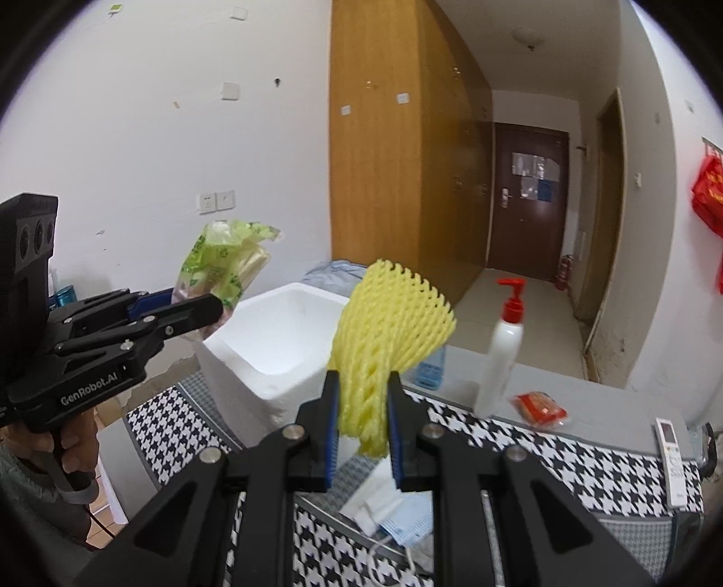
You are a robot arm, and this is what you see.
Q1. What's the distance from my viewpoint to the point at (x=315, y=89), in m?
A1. 1.21 meters.

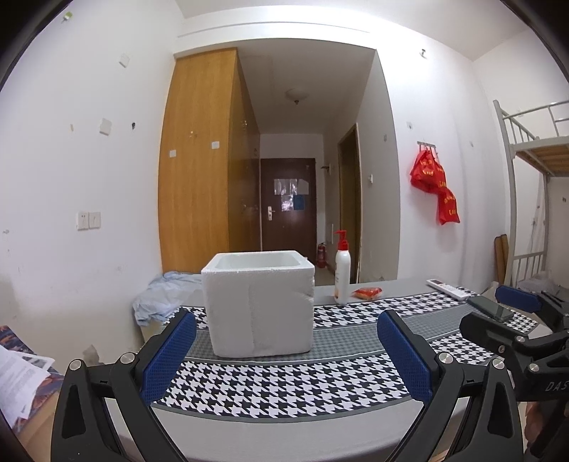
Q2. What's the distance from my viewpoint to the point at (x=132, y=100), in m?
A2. 0.92 meters.

